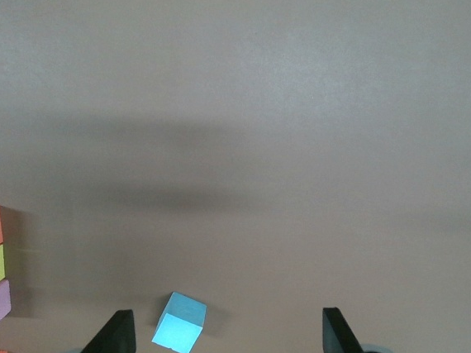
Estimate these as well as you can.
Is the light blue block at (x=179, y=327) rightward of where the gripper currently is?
No.

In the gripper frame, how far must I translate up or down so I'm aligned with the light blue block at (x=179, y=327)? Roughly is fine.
Go 18 centimeters down.

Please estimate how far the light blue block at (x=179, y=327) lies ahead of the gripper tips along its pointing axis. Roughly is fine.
30 centimeters or so.

